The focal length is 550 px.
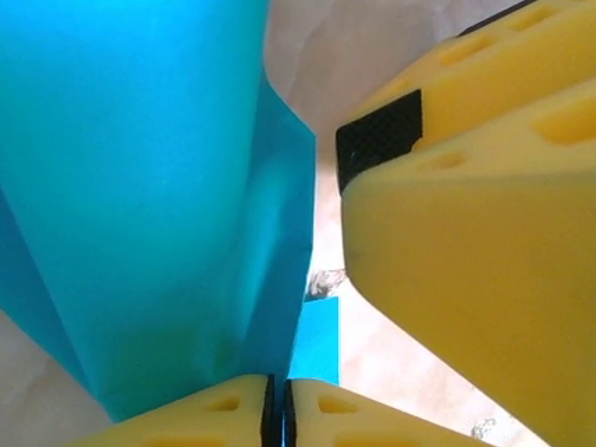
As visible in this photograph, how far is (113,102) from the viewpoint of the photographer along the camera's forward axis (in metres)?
0.059

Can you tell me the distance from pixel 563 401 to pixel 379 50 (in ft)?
0.260

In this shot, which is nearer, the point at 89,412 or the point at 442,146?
the point at 442,146

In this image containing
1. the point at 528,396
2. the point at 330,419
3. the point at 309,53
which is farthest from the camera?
the point at 309,53

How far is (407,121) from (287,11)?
3.0 cm

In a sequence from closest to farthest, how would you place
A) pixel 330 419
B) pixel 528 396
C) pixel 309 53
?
pixel 528 396
pixel 330 419
pixel 309 53

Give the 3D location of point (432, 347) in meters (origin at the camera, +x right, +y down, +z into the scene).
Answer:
(0.015, 0.014, 0.064)

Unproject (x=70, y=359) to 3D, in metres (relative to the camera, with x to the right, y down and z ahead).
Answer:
(-0.033, 0.020, 0.079)

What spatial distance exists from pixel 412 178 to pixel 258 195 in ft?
0.110

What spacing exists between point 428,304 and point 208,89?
0.116 ft

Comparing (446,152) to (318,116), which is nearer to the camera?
(446,152)

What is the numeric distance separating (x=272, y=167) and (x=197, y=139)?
0.079ft

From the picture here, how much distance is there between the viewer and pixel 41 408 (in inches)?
3.29

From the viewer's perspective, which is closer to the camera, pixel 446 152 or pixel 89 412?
pixel 446 152

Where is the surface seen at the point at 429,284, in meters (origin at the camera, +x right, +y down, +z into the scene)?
(0.014, 0.007, 0.061)

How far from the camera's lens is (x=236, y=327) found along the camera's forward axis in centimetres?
8.8

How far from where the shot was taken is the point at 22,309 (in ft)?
0.246

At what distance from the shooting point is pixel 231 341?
88 mm

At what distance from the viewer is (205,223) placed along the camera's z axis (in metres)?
0.073

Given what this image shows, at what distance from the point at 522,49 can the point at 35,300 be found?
3.29 inches

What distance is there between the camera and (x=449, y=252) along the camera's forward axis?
5.7 cm

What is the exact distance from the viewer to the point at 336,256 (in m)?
0.113

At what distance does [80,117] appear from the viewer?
0.059 m
